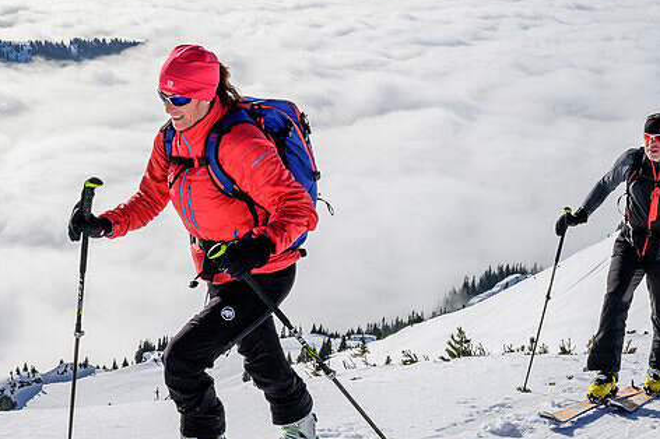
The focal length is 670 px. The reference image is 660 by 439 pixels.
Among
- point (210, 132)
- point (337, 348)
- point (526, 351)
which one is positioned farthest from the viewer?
point (337, 348)

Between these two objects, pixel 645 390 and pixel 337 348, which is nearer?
pixel 645 390

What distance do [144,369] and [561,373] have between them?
36142mm

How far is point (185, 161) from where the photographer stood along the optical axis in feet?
15.4

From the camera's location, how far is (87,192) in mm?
5277

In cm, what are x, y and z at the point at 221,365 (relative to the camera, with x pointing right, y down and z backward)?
(-661, 857, -4183)

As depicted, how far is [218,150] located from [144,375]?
36.5 m

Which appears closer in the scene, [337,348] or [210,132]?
[210,132]

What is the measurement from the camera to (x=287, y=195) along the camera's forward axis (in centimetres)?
446

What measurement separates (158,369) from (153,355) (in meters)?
18.7

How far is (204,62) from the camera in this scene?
4440mm

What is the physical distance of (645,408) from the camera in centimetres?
667

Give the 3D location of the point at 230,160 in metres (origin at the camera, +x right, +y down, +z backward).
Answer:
(-0.68, -0.42, -4.51)

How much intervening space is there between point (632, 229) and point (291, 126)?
12.9 feet

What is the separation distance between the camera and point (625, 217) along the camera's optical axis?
6783 millimetres

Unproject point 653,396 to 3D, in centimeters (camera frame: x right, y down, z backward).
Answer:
(316, 169, -693)

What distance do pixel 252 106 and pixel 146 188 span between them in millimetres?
1232

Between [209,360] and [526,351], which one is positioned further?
[526,351]

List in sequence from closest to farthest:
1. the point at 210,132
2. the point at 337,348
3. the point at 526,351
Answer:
1. the point at 210,132
2. the point at 526,351
3. the point at 337,348

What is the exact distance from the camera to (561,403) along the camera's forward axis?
6.82 meters

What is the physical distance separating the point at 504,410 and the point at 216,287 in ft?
10.8

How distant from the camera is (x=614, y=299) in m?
6.89

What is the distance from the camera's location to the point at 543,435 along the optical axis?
6.16 m
